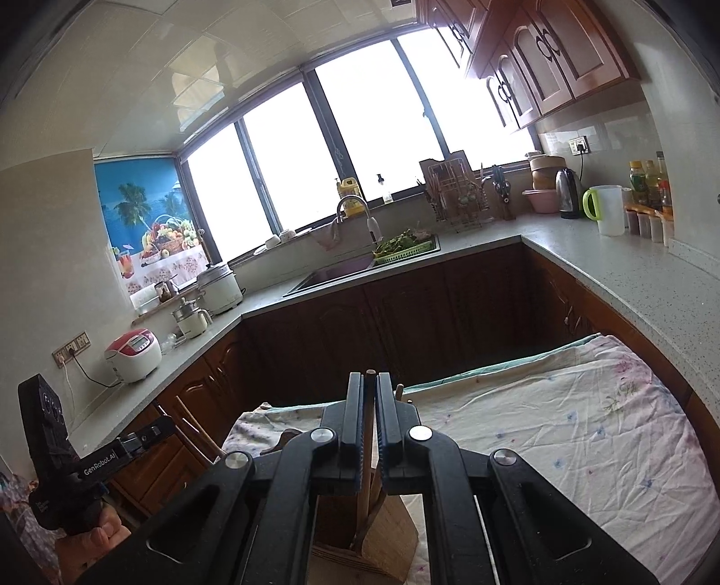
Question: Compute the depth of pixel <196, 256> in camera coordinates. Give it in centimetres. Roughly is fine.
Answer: In this image, the depth of pixel <196, 256> is roughly 196 cm.

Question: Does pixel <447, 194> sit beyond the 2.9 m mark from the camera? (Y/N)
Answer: N.

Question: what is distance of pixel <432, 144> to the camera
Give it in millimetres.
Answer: Pixel <432, 144> has a depth from the camera of 1524 mm.

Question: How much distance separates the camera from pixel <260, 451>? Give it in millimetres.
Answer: The range from the camera to pixel <260, 451> is 443 mm.

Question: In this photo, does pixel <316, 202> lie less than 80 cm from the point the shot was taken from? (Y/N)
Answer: N.

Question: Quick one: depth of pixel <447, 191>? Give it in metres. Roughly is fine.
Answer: Pixel <447, 191> is at a depth of 1.30 m.

